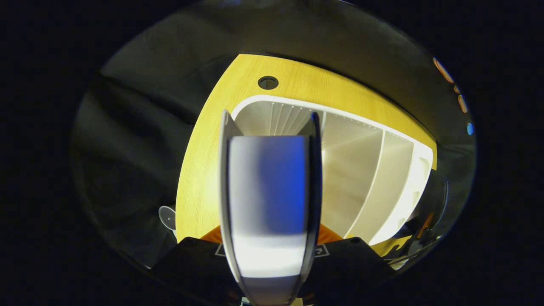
closest to lens, the yellow table at (x=199, y=170) or the white bookshelf at (x=366, y=170) - The white bookshelf
estimated depth of the book at (x=267, y=187) - 7.4 centimetres
distance between the point at (x=173, y=146) and the book at (x=267, y=187) - 67.4 centimetres
the point at (x=359, y=223) camera range - 21.2 centimetres
the point at (x=353, y=191) observed depth - 16.5 centimetres
